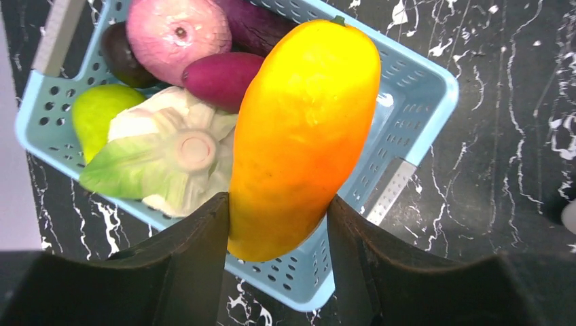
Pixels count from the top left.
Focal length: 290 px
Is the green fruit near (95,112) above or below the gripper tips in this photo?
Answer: Above
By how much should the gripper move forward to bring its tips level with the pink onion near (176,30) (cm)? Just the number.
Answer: 12.6
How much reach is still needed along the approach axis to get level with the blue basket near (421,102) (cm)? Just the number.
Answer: 10.2
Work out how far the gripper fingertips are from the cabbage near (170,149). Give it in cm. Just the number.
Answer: 11.5
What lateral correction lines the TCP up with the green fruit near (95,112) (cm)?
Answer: 15.7 left
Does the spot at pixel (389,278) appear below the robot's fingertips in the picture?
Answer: Yes
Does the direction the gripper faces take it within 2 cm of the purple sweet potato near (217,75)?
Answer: No
